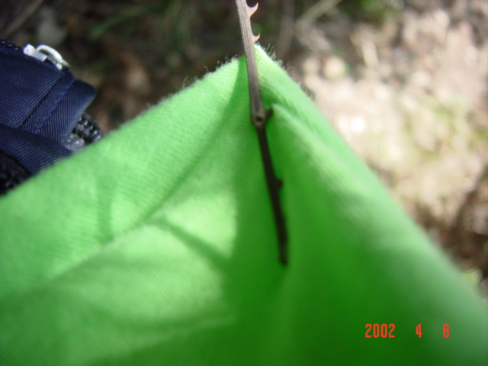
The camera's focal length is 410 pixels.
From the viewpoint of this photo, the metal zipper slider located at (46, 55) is 5 inches away.
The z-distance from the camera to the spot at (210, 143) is 4 inches.
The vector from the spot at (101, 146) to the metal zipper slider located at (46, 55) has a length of 2 inches.
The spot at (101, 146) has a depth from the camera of 4 inches.
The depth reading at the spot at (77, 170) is 4 inches.
